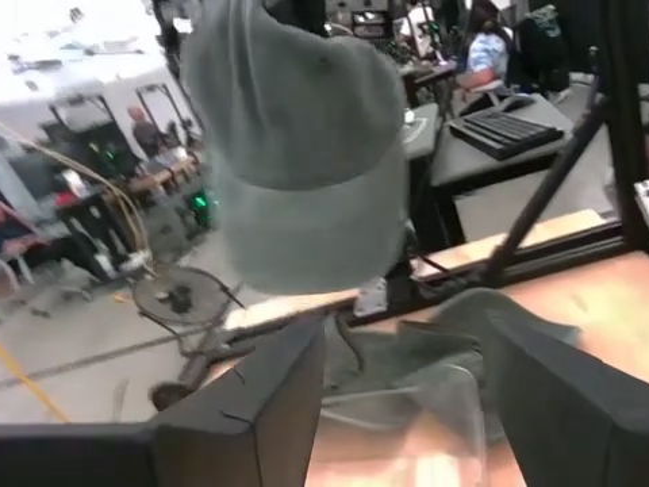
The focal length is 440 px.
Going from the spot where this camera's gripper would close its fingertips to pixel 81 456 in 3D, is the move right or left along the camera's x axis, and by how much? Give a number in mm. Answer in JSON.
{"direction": "left", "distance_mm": 38}

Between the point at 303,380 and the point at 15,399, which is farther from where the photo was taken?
the point at 15,399

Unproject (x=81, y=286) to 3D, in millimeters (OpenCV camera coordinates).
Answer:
(-2306, 409, 4329)

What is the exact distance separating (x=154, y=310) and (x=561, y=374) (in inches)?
106.71

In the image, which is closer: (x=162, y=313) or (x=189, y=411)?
(x=189, y=411)

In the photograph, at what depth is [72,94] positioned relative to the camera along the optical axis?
467.8cm

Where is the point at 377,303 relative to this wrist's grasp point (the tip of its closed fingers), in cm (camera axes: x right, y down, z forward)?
(7.0, 7.8, 60.2)

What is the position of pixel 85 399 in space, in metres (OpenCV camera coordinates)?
(-1.420, 0.935, 2.697)

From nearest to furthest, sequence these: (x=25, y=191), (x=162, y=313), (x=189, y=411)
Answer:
(x=189, y=411) < (x=162, y=313) < (x=25, y=191)

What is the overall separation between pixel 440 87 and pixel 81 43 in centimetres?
376.4

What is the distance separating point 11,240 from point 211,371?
4.307 metres

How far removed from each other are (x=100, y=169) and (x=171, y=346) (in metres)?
2.321

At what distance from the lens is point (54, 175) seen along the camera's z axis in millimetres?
4117

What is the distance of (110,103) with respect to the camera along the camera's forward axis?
479.6 cm

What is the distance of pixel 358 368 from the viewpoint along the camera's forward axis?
58.8 cm

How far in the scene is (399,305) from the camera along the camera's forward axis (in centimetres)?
69.0

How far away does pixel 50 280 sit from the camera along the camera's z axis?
14.374 feet

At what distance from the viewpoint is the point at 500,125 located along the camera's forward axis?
1136 millimetres

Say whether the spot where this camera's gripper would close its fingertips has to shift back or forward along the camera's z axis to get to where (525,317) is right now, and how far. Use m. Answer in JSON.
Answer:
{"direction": "forward", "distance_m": 0.442}

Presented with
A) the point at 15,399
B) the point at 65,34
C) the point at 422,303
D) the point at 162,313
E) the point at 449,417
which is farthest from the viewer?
the point at 65,34

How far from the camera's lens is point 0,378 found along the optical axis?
3.531 meters

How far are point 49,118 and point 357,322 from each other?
496.8 centimetres

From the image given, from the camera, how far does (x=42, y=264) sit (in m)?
4.249

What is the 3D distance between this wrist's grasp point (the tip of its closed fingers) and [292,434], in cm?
4.2

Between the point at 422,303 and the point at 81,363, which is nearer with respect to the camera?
the point at 422,303

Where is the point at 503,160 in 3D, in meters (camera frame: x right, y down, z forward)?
(0.415, -0.192, 0.985)

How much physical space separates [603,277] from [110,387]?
112.00 inches
